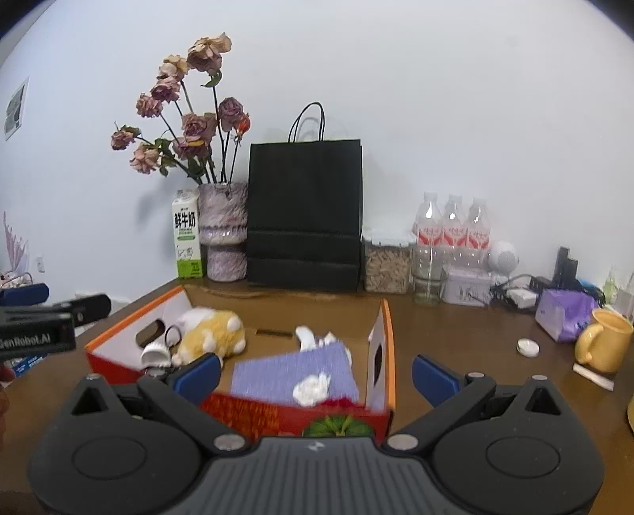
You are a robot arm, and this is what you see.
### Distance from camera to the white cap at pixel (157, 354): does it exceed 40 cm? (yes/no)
no

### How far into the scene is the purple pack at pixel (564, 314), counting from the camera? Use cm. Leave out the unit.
38.7

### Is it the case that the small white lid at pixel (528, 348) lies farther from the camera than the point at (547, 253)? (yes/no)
no

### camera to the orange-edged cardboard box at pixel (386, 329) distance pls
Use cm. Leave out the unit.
33.4

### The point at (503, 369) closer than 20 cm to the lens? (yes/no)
no

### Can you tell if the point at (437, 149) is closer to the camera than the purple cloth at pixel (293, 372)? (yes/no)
no

